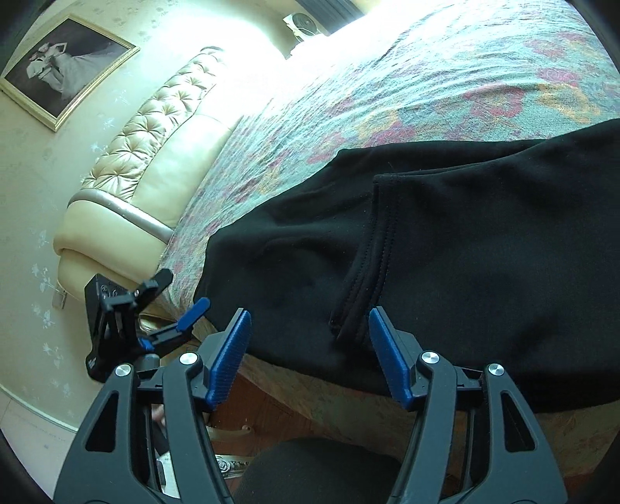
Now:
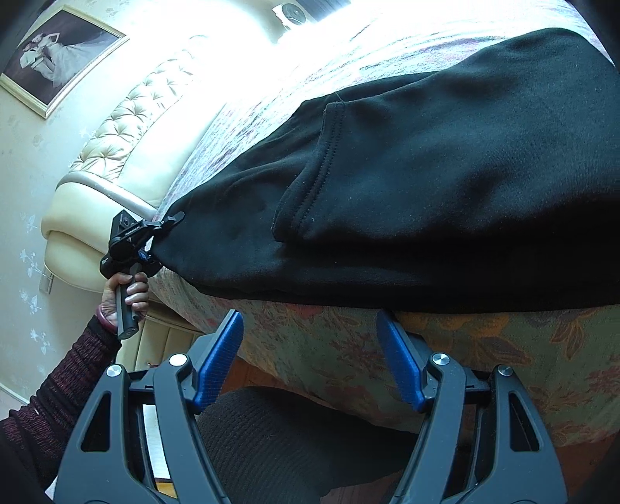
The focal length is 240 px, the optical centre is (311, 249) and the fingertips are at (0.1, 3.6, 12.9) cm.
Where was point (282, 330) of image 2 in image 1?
[328, 396]
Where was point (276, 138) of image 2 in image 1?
[312, 191]
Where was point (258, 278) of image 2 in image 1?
[312, 368]
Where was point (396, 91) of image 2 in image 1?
[456, 173]
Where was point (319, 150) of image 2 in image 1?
[376, 242]
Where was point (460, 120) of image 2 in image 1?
[525, 238]
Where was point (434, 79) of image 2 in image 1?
[498, 170]
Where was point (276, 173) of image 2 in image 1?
[322, 245]
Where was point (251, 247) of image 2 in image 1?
[301, 329]
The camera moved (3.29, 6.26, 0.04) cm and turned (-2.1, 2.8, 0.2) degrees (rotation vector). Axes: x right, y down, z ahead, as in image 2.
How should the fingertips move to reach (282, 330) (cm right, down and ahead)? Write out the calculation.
In image 1: (328, 396)
Lens distortion: too large to triangulate
Depth ≈ 20.7 cm
Right of the camera ≈ -2.7 cm
Down from the camera ≈ 7.3 cm
From the fingertips = (right, down, depth) − fingertips = (-2.7, 7.3, 20.7) − (0.1, 3.6, 12.9) = (-2.8, 3.7, 7.8) cm
Is that point where the fingertips would close? no
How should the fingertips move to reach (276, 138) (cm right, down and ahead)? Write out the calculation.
In image 1: (312, 191)
Lens distortion: too large to triangulate
Depth ≈ 28.9 cm
Right of the camera ≈ -4.7 cm
Down from the camera ≈ -14.6 cm
From the fingertips = (right, down, depth) − fingertips = (-4.7, -14.6, 28.9) − (0.1, 3.6, 12.9) = (-4.8, -18.2, 16.0) cm
Is that point where the fingertips would close? no
